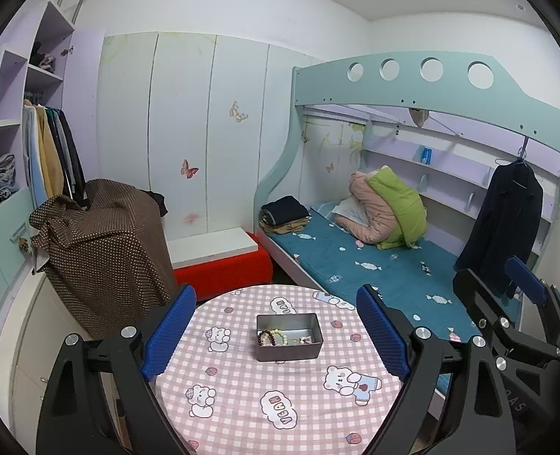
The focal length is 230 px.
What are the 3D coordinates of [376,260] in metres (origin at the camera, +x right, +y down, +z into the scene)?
(0.632, 0.214, 1.364)

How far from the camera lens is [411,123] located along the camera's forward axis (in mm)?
1573

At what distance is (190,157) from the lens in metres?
1.354

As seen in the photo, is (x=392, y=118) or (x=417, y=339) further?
(x=392, y=118)

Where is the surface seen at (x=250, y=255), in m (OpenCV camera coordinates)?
(-0.197, 0.185, 1.496)

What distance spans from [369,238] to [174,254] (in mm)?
1334

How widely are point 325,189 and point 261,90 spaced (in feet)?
3.491

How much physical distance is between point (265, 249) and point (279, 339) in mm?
1203

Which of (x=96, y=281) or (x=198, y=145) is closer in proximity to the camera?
(x=96, y=281)

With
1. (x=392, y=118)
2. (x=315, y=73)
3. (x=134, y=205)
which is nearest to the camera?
(x=134, y=205)

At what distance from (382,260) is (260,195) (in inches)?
39.68

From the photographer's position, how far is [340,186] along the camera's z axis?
2.132 m

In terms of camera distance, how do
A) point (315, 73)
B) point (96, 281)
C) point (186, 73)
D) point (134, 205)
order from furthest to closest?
point (315, 73) → point (186, 73) → point (134, 205) → point (96, 281)

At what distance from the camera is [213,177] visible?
1494 mm

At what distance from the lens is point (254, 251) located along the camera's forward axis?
152.3 cm

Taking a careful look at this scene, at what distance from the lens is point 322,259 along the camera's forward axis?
1.357 m

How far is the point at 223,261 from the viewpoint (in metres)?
1.401

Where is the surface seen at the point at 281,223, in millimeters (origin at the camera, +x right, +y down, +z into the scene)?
(12, -27, 1582)

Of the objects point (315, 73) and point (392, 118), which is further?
point (392, 118)

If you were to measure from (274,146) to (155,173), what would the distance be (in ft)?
2.901

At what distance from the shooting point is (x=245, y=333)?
20.46 inches

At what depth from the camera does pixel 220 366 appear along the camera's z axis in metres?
0.422

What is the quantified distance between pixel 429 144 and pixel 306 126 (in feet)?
3.513
